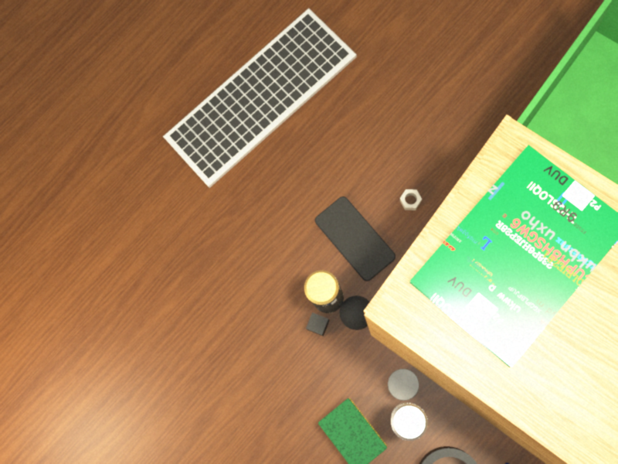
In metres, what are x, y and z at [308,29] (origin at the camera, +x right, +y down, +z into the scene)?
(-0.001, -0.371, 1.355)

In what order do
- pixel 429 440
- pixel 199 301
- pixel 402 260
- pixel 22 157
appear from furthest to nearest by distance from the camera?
1. pixel 22 157
2. pixel 199 301
3. pixel 429 440
4. pixel 402 260

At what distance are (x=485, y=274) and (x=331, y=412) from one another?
1.371 feet

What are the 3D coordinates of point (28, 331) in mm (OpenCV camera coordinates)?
(-494, 175, 1308)

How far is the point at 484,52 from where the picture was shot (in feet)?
4.355

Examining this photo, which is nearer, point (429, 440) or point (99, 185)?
point (429, 440)

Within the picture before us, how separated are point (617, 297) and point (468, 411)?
0.392m

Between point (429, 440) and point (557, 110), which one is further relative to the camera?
point (429, 440)

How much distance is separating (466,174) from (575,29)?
547mm

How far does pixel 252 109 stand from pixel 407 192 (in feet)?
1.037

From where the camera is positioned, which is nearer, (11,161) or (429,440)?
(429,440)

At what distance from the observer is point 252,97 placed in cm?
133.8

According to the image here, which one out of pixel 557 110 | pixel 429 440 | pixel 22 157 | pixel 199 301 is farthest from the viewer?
pixel 22 157

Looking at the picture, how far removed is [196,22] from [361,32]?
1.029 ft

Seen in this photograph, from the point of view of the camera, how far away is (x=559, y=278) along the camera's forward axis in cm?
88.7

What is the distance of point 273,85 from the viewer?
1.339 meters

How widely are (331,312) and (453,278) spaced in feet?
1.232

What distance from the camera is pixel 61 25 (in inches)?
56.36

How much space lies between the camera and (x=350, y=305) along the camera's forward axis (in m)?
1.204

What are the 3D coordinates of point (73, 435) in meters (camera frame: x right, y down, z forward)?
(-0.402, 0.345, 1.261)

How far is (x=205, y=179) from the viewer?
131.8 centimetres

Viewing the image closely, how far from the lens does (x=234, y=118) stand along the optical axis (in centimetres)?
133.4

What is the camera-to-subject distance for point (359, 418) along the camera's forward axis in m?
1.184
